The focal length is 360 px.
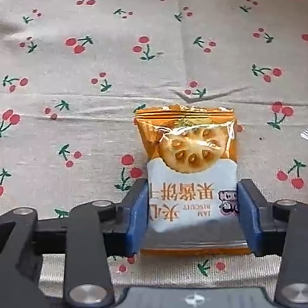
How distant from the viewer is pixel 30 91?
0.662 feet

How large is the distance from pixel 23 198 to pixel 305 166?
0.470ft

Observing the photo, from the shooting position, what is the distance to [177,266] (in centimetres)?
15.5

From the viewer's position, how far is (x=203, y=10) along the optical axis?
0.734 feet

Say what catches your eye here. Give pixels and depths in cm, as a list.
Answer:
- cherry-print cloth (110, 2): 23.4 cm
- biscuit packet (189, 163): 14.8 cm

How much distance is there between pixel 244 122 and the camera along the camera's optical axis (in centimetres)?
18.6

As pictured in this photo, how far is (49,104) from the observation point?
197 mm

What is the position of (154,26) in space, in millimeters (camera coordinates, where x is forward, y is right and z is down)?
(218, -1, -80)

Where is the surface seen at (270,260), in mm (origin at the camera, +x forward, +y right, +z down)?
(153, 51, 50)

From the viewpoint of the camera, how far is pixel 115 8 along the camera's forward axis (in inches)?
9.09

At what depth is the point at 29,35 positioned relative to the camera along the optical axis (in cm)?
22.1

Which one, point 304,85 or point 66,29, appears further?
point 66,29

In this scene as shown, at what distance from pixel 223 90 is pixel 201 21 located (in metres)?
0.06

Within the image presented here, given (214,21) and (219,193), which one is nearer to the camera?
(219,193)

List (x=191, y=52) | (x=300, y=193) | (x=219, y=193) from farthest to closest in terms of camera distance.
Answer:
1. (x=191, y=52)
2. (x=300, y=193)
3. (x=219, y=193)

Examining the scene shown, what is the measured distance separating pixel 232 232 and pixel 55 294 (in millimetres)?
83

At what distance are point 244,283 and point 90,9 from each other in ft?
0.64

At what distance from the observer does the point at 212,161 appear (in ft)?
0.48
